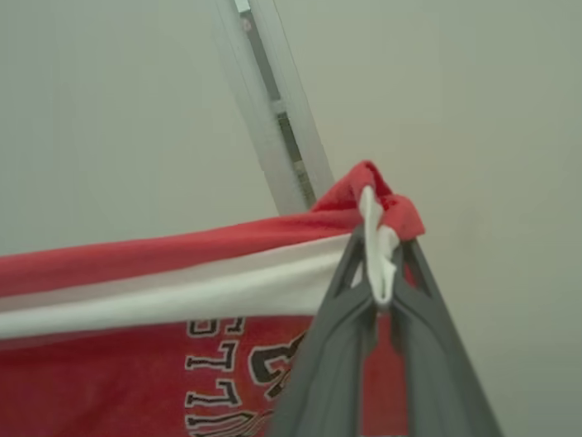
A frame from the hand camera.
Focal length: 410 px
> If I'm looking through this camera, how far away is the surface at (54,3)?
57.4 cm
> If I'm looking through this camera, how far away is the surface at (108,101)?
58.3 cm
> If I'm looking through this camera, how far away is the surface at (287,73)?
49.6 cm
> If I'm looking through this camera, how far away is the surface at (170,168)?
57.7 cm
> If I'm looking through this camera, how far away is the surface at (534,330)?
45.6 cm
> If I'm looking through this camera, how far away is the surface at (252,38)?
50.1 cm
